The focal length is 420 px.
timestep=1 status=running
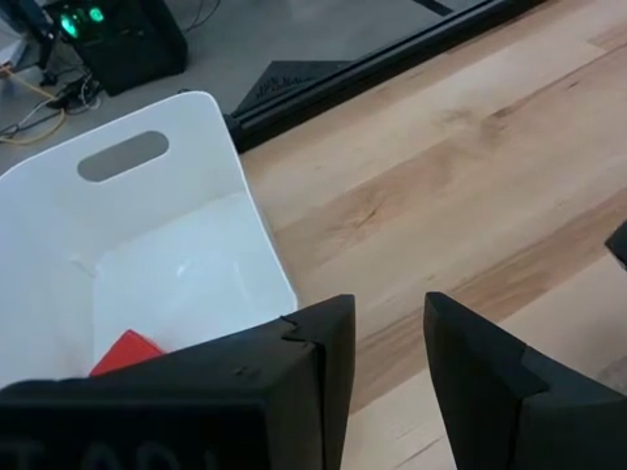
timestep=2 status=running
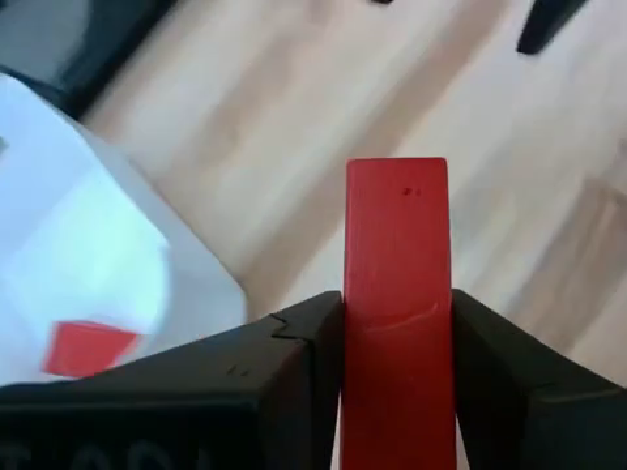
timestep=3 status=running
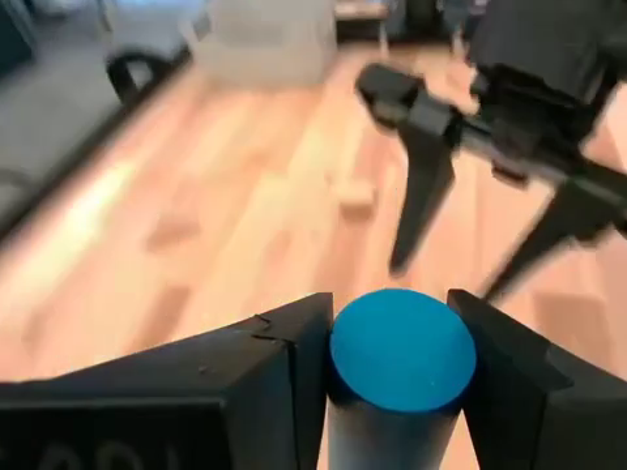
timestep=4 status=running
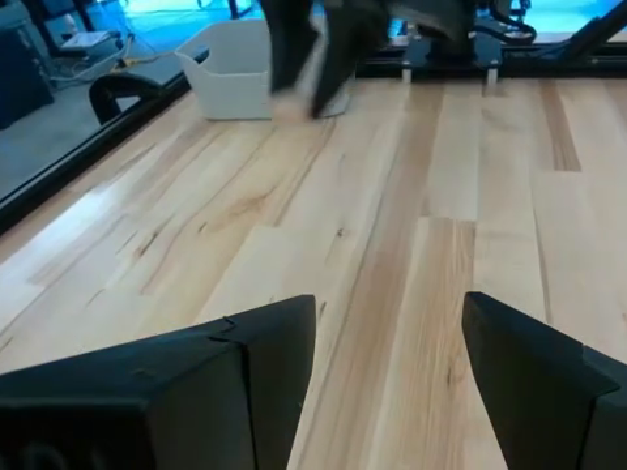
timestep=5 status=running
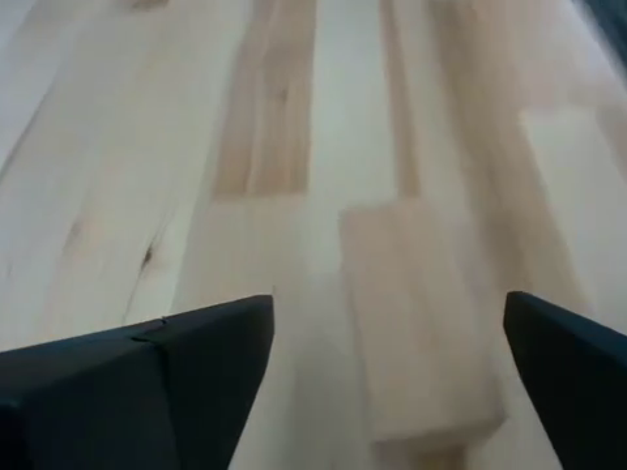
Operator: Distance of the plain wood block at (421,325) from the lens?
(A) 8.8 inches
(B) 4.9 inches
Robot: (B) 4.9 inches
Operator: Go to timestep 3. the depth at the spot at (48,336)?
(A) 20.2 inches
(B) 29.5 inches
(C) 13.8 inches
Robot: (C) 13.8 inches
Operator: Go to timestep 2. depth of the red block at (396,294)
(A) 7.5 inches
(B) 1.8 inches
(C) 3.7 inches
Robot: (C) 3.7 inches
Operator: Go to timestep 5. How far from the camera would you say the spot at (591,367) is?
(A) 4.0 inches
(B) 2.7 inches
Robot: (B) 2.7 inches
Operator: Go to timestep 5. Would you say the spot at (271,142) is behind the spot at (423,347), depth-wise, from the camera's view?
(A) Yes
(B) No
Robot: (A) Yes
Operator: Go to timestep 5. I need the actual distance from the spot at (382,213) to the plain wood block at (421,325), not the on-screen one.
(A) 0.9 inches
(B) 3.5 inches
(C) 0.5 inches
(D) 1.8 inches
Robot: (D) 1.8 inches
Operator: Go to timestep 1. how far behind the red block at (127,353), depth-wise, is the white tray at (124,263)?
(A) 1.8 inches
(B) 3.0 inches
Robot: (B) 3.0 inches
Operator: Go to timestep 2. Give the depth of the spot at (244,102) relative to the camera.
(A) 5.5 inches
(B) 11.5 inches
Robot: (B) 11.5 inches
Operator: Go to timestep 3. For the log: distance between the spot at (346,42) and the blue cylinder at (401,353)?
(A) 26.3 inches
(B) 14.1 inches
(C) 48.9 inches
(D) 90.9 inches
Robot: (A) 26.3 inches
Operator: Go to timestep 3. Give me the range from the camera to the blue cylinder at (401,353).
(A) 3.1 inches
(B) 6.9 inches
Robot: (A) 3.1 inches
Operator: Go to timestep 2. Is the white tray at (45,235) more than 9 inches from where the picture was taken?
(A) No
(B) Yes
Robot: (B) Yes
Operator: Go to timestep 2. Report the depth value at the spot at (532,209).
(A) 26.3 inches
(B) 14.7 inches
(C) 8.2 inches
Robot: (C) 8.2 inches
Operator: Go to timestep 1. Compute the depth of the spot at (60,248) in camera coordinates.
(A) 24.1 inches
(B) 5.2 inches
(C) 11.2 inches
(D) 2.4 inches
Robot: (C) 11.2 inches
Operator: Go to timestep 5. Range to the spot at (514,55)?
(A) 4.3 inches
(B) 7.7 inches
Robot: (B) 7.7 inches
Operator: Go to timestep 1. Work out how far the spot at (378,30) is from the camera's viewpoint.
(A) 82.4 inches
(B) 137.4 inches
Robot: (A) 82.4 inches
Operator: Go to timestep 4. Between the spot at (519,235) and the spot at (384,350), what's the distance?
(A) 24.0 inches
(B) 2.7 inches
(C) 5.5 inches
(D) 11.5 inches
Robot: (C) 5.5 inches
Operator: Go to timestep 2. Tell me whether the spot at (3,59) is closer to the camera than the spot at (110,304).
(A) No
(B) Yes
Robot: (A) No
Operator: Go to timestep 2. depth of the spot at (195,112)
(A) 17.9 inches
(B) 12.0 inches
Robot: (B) 12.0 inches
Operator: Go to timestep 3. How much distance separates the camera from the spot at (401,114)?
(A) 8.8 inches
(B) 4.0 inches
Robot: (A) 8.8 inches
